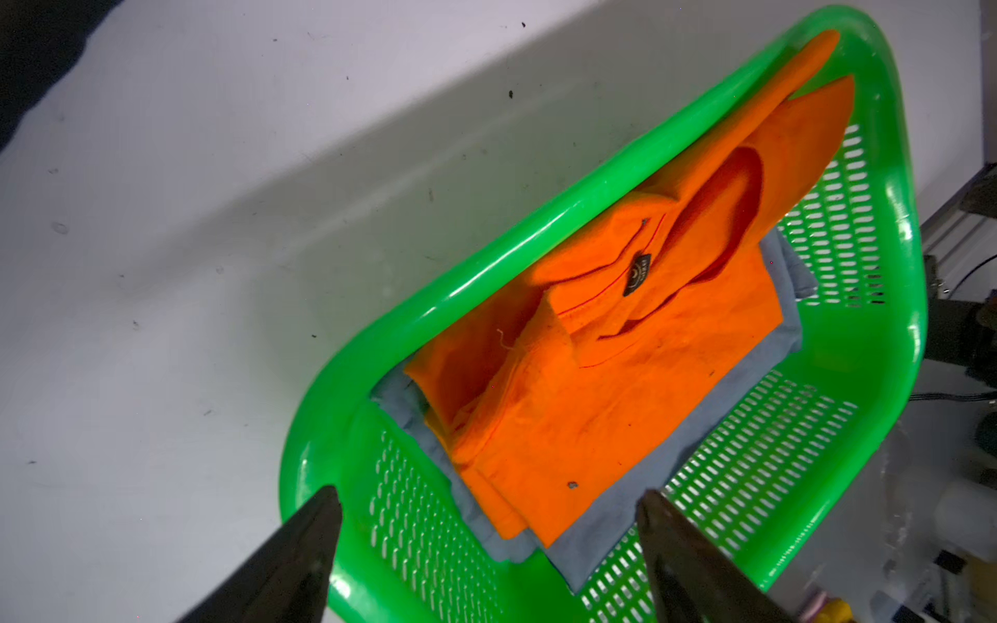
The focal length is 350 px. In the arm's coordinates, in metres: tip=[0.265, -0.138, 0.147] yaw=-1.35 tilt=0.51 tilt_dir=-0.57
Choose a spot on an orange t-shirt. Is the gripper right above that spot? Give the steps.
Orange t-shirt: pixel (593, 323)
Going straight down, the gripper lands at: (434, 398)
Gap right in the picture ≈ 0.093 m
Gap up in the picture ≈ 0.028 m
Picture right, in the arm's axes = (cos(yaw), sin(yaw)) = (cos(-1.35), sin(-1.35)) = (0.219, -0.976)
Picture up, in the arm's axes = (-sin(yaw), cos(yaw)) = (0.976, 0.219)
Move = gap right × picture right + gap up × picture up = 0.093 × (0.219, -0.976) + 0.028 × (0.976, 0.219) = (0.048, -0.085) m
Target = tip + move = (0.265, -0.138) + (0.048, -0.085) = (0.313, -0.223) m
Length of the move = √(0.048² + (-0.085)²) = 0.098 m
Lined up (within 0.02 m)? 0.098 ≥ 0.02, so no
